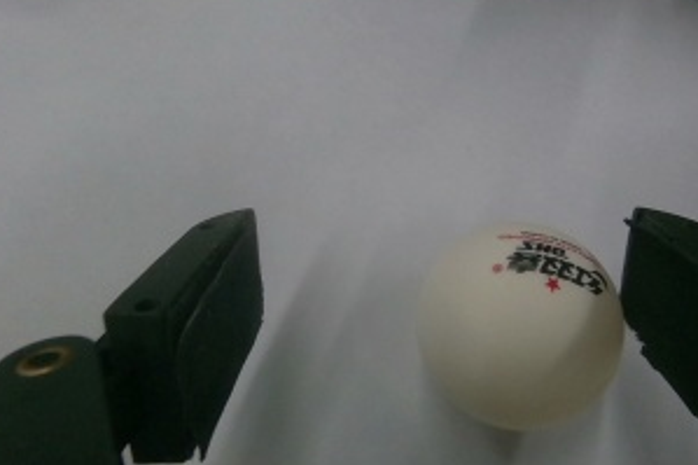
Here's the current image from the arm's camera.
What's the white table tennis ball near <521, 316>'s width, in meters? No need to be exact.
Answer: approx. 0.04 meters
